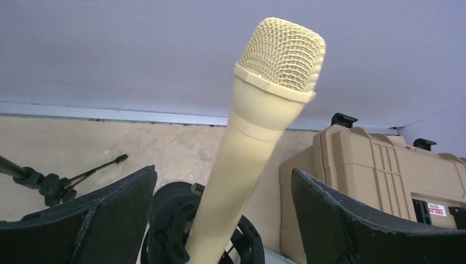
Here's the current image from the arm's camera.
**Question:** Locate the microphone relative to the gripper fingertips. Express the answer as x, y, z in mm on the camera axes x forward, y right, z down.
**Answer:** (-32, 29, -58)

